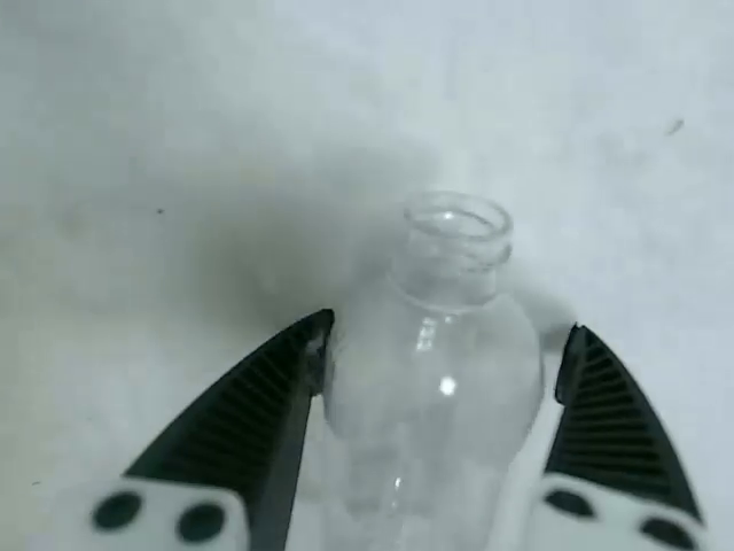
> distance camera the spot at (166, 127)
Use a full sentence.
Looking through the camera, the spot at (166, 127) is about 0.105 m away.
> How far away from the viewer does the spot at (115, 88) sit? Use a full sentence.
The estimated depth of the spot at (115, 88) from the camera is 0.102 m.
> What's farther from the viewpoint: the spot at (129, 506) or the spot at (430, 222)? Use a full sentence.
Of the spot at (129, 506) and the spot at (430, 222), the one farther from the camera is the spot at (430, 222).
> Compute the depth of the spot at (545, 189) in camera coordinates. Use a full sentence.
Seen from the camera, the spot at (545, 189) lies at a depth of 0.107 m.
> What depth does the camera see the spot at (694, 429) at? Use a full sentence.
Seen from the camera, the spot at (694, 429) lies at a depth of 0.134 m.
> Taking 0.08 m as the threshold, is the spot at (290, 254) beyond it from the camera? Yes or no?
Yes.
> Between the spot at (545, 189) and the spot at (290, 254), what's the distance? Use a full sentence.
The estimated distance from the spot at (290, 254) to the spot at (545, 189) is 0.057 m.
